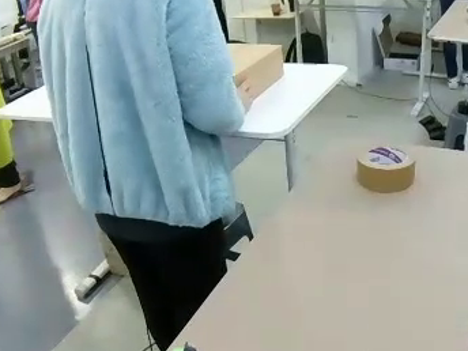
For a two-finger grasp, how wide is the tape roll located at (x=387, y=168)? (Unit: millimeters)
106 mm
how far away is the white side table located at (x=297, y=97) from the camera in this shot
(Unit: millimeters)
1369 mm
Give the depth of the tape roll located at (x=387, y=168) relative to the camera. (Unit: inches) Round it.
34 in
